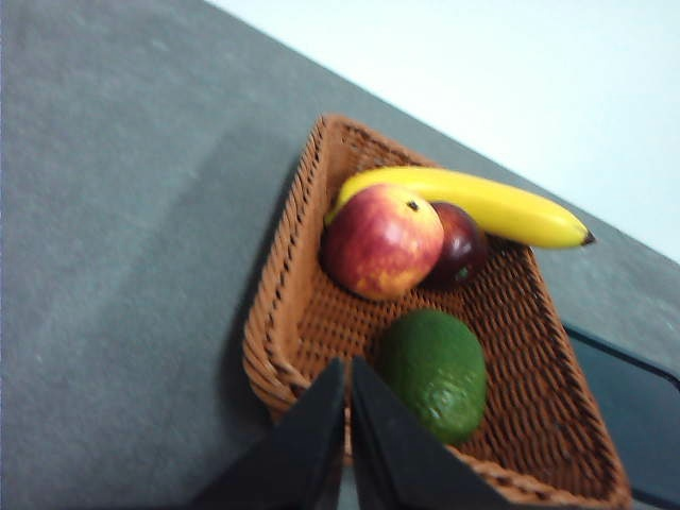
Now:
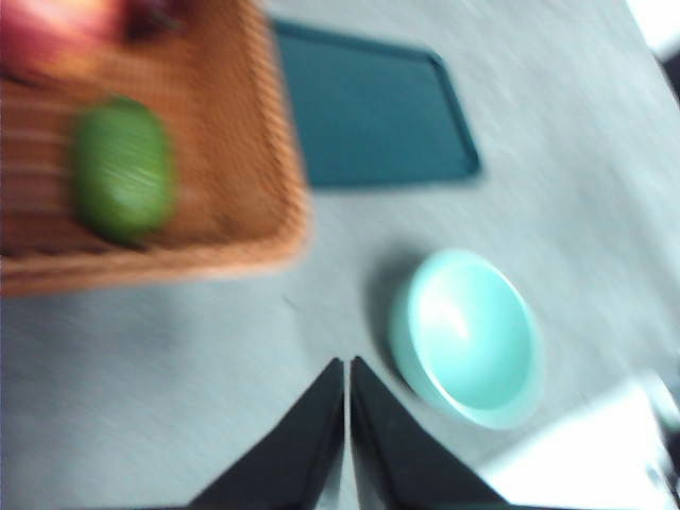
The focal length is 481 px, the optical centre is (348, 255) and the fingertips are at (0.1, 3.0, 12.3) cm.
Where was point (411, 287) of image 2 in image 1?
out of view
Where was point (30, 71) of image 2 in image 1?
[371, 283]
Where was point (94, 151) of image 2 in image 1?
[416, 345]
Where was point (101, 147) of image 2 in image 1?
[422, 341]
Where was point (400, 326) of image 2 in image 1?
out of view
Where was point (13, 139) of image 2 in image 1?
[330, 329]
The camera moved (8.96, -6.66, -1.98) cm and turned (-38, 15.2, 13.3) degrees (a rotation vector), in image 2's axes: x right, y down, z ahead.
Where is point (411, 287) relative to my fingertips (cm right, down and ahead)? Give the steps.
Same point in image 1: out of view, so can't triangulate
Depth ≈ 34.5 cm
Right of the camera = (x − centre x) × depth / focal length = (411 − 348) × 34.5 / 481 = 4.5 cm
Down from the camera = (y − centre y) × depth / focal length = (287 − 255) × 34.5 / 481 = 2.3 cm
From the fingertips = (right, down, depth) − fingertips = (4.5, 2.3, 34.5) − (0.1, 3.0, 12.3) = (4.4, -0.7, 22.2) cm
Between the fingers? no
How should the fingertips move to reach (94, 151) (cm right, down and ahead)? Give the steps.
Same point in image 1: (416, 345)
Lens distortion: small
Corrected for the turn = (416, 345) rotated by (38, -15.2, -13.3) degrees = (264, 2)
Shift in x = 264 − 94 = 170 px
Pixels from centre = 264 − 348 = -84 px
Depth = (focal length × move right − pixels from centre × move ahead) / shift = (481 × 8.96 − (-84) × (-1.98)) / 170 = (4309.76 − 166.32) / 170 = 4143.44 / 170 = 24.4 cm
Right of the camera = (x − centre x) × depth / focal length = (94 − 348) × 24.4 / 481 = -12.9 cm
Down from the camera = (y − centre y) × depth / focal length = (151 − 255) × 24.4 / 481 = -5.3 cm
From the fingertips = (right, down, depth) − fingertips = (-12.9, -5.3, 24.4) − (0.1, 3.0, 12.3) = (-13.0, -8.3, 12.1) cm
Between the fingers? no
